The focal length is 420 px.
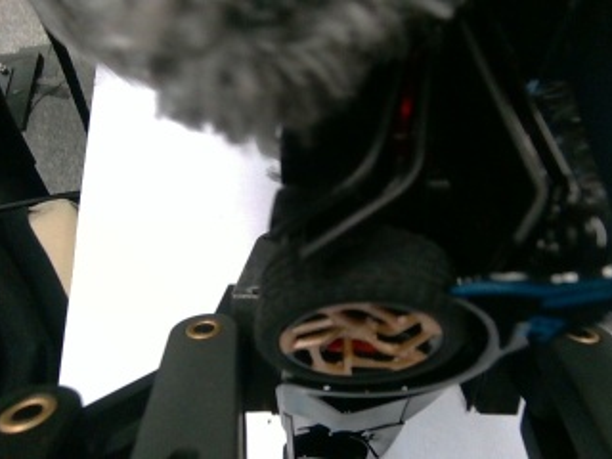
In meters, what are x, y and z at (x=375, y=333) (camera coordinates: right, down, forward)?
(0.011, 0.016, 0.065)

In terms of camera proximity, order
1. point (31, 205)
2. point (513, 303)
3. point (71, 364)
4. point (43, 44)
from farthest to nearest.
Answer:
point (43, 44) → point (31, 205) → point (71, 364) → point (513, 303)

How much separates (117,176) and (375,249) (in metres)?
0.187

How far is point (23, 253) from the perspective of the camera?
0.293m

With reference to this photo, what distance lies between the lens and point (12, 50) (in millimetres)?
1239

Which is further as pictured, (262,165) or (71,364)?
(262,165)

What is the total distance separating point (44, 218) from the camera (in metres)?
0.319

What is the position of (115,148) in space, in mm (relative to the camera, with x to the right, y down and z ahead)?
(-100, -43, 222)

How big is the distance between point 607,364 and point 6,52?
1.581m

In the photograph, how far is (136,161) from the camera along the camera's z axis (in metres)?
0.218

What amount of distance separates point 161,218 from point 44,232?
16.2 centimetres

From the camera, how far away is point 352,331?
0.065 meters

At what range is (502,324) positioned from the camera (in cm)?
6.2

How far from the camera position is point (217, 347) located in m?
0.067

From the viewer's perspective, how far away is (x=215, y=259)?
19.1cm

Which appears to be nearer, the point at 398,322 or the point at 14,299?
the point at 398,322

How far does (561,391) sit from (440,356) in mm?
17
